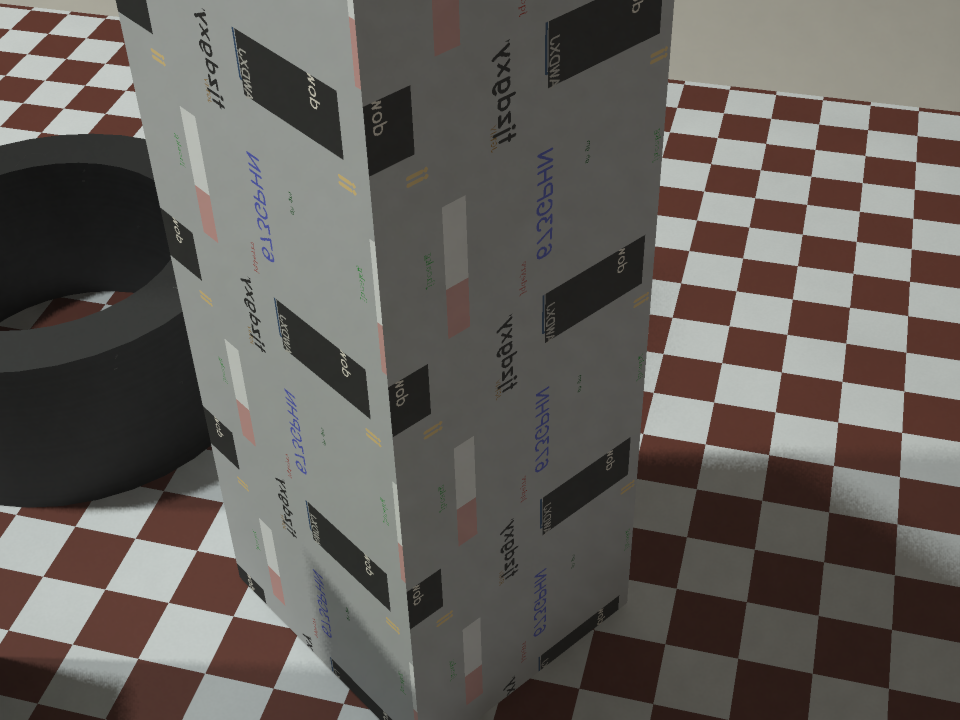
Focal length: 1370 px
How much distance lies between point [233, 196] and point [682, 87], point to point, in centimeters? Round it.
Around 31cm.
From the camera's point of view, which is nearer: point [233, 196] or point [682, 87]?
The nearer one is point [233, 196].
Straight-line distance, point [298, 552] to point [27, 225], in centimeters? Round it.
Straight line: 17cm.
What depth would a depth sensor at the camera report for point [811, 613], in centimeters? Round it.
About 33cm from the camera.
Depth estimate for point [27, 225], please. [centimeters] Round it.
Estimated at 41cm.
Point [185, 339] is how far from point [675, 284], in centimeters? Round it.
Best guess: 16cm.
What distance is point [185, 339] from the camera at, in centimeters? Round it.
35cm from the camera.
